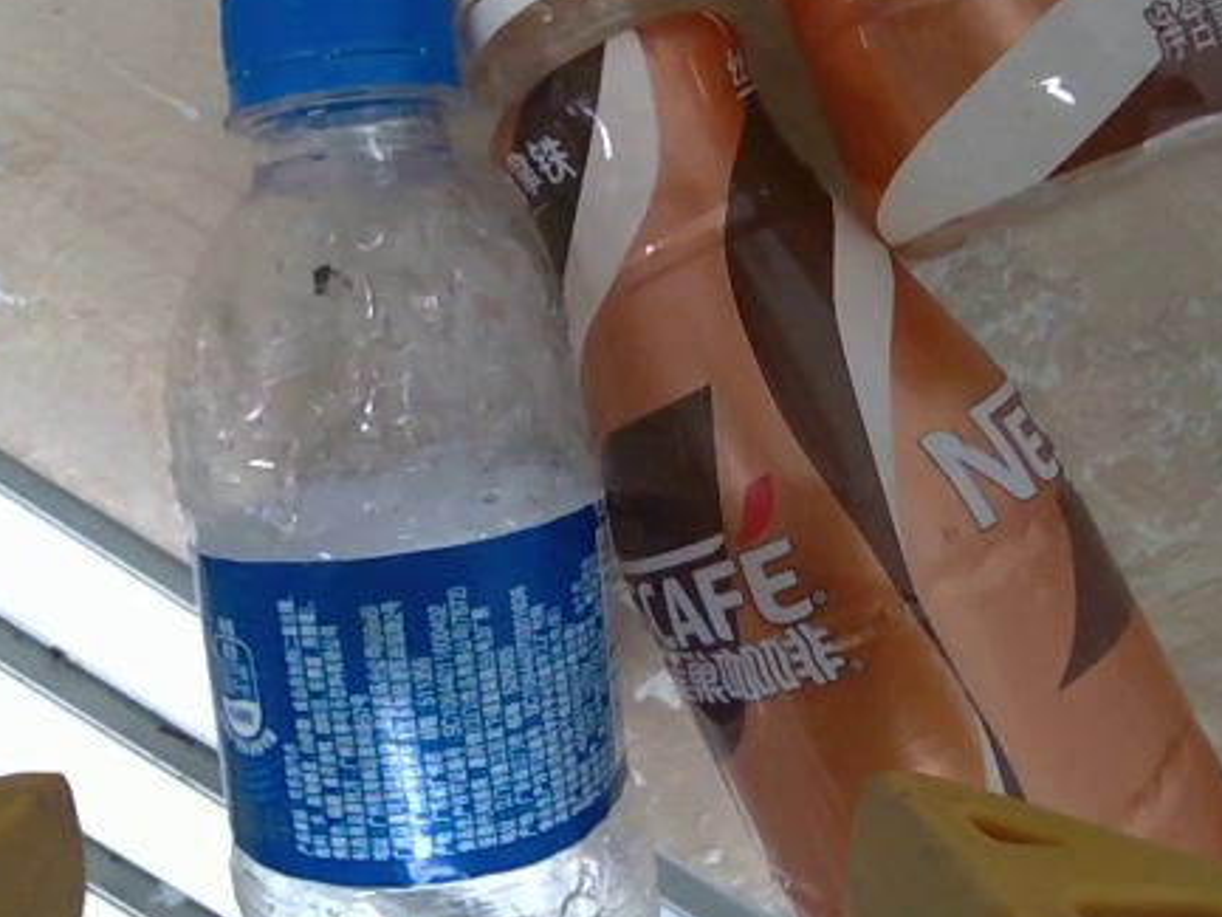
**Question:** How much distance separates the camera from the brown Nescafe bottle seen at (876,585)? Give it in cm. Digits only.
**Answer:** 12.6

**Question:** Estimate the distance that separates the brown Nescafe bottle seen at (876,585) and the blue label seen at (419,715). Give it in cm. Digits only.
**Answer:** 5.5

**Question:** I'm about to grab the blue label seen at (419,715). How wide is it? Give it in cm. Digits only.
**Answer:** 5.0

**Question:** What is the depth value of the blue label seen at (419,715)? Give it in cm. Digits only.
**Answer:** 13.1

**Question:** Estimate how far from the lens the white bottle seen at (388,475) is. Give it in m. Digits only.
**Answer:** 0.128

